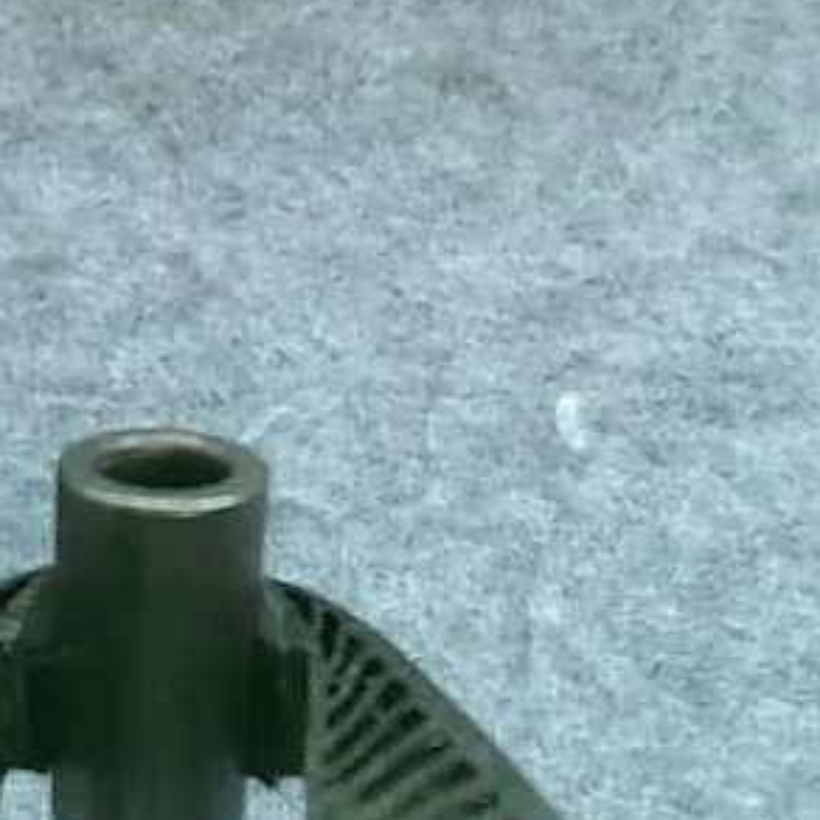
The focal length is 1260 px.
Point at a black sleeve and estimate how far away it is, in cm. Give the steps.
Location: (155, 633)
Edges: (21, 633), (261, 658)
Span in the image = √((261 − 21)² + (658 − 633)²) = 241 px
Actual span ≈ 2.1 cm
Depth = focal length × actual span / span in the image = 1260 × 2.1 / 241 = 11.0 cm
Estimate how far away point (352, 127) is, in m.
0.221
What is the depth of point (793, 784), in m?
0.183
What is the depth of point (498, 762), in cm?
9.6
